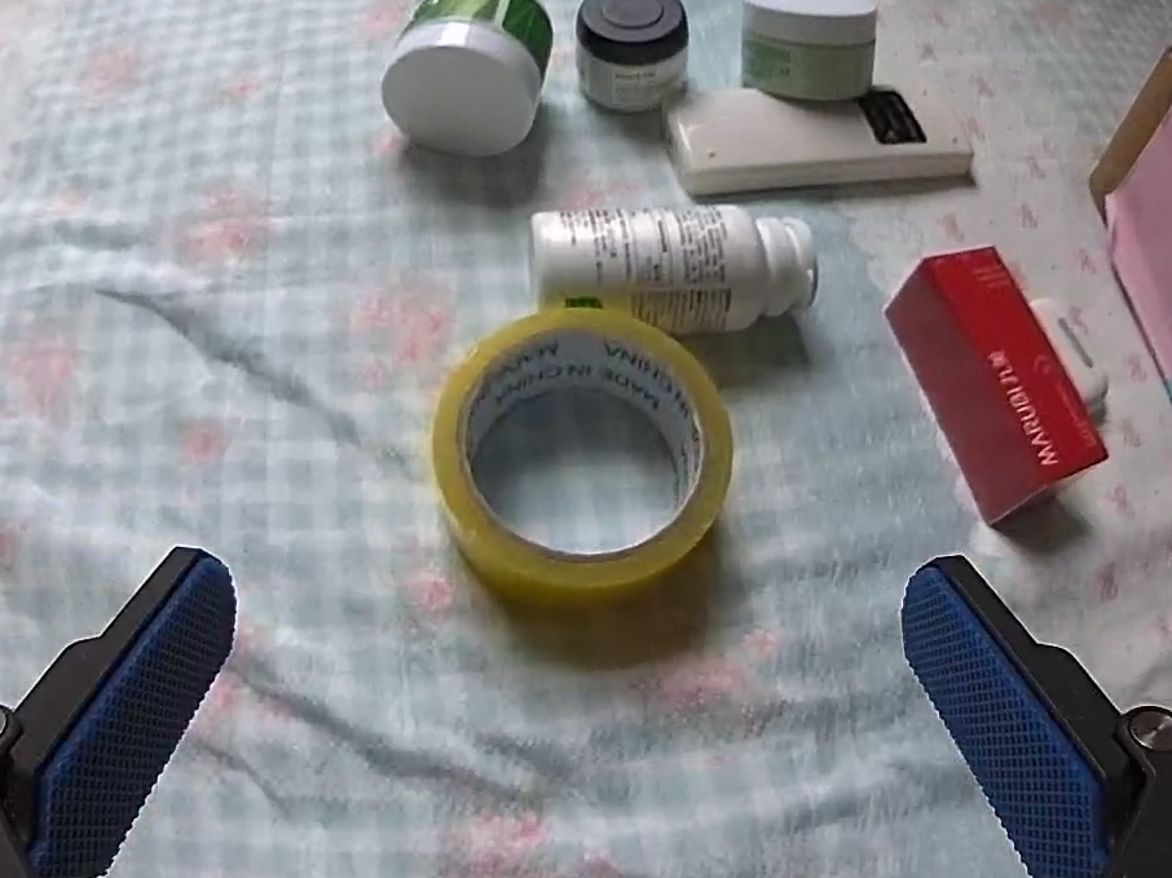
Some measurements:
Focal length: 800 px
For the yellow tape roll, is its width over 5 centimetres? Yes
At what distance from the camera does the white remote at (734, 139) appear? Roughly 34.8 centimetres.
